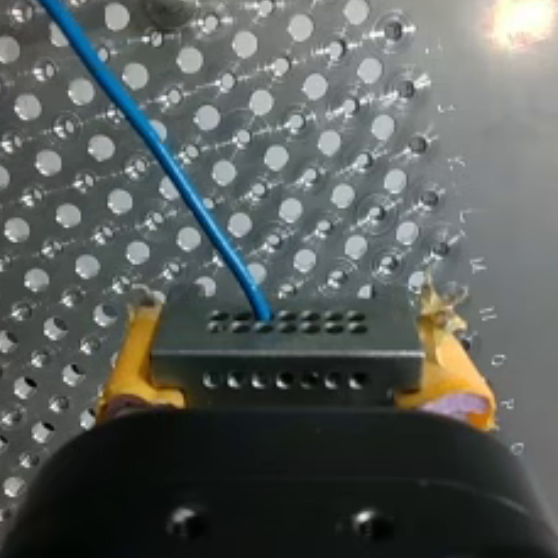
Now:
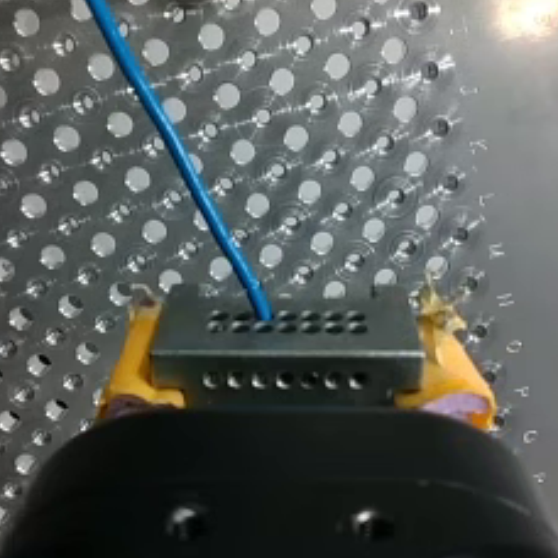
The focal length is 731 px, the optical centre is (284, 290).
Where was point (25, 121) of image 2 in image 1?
[7, 146]
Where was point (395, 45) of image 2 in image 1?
[371, 65]
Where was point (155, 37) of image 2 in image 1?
[134, 62]
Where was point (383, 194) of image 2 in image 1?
[363, 211]
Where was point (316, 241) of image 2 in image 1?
[299, 258]
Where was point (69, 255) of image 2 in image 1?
[54, 278]
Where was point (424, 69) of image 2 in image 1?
[401, 89]
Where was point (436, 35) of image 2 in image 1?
[412, 54]
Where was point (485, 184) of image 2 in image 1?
[465, 199]
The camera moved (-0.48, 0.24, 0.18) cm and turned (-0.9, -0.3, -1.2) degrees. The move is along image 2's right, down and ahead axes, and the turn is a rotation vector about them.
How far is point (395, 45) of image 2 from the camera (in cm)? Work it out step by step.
Match in image 1: (371, 65)
Lens distortion: small
Corrected for the turn = (371, 65) rotated by (0.9, 0.3, 1.2) degrees = (380, 54)
Shift in x = 380 - 395 = -15 px
Pixels from centre = 380 - 284 = 96 px
Depth = (focal length * move right - pixels from centre * move ahead) / shift = (731 * (-0.48) - 96 * 0.18) / (-15) = (-350.88 - 17.28) / (-15) = -368.16 / (-15) = 24.5 cm
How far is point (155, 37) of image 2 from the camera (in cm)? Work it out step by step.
Match in image 1: (134, 62)
Lens distortion: small
Corrected for the turn = (134, 62) rotated by (0.9, 0.3, 1.2) degrees = (142, 47)
Shift in x = 142 - 155 = -13 px
Pixels from centre = 142 - 284 = -142 px
Depth = (focal length * move right - pixels from centre * move ahead) / shift = (731 * (-0.48) - (-142) * 0.18) / (-13) = (-350.88 - (-25.56)) / (-13) = -325.32 / (-13) = 25.0 cm
